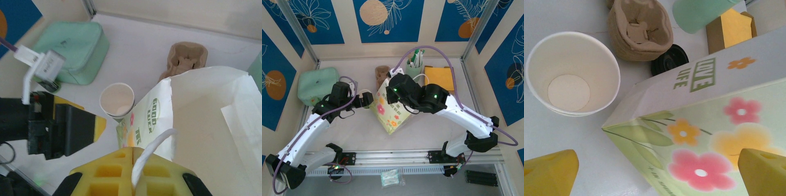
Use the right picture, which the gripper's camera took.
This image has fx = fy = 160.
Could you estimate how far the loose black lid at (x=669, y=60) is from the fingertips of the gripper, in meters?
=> 0.295
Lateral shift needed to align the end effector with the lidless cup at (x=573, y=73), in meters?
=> left: 0.133
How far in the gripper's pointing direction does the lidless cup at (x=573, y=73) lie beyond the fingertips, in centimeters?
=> 17.6
